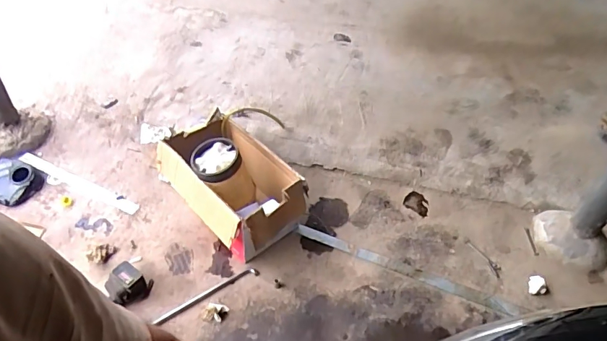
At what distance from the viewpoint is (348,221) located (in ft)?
5.70

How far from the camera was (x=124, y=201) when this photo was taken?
1.71 m

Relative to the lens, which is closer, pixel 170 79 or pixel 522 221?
pixel 522 221

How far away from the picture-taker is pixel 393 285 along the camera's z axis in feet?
5.20

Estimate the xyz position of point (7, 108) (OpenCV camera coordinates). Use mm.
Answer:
(-1217, -254, 1796)

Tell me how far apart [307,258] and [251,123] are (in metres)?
0.66

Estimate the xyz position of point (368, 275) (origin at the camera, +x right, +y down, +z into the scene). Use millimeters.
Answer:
(238, 386, 1605)

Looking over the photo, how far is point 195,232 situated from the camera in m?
1.64

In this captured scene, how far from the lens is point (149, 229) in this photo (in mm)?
1650

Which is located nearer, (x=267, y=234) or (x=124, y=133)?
(x=267, y=234)

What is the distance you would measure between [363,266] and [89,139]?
4.062 ft

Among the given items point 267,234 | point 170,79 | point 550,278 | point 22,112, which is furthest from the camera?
point 170,79

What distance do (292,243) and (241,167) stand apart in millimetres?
353

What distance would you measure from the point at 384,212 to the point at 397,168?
19.5cm

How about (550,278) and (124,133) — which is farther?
(124,133)

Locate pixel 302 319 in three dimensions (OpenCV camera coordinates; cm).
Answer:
(-0.4, 50.9, 149.0)

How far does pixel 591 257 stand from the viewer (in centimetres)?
160.8

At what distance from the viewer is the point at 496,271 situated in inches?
64.79

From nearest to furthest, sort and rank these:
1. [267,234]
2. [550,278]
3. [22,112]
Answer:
[267,234] → [550,278] → [22,112]

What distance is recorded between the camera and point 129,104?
2014 mm

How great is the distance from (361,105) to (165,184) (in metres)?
0.89

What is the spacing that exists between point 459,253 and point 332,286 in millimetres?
523

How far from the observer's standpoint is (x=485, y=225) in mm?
1744
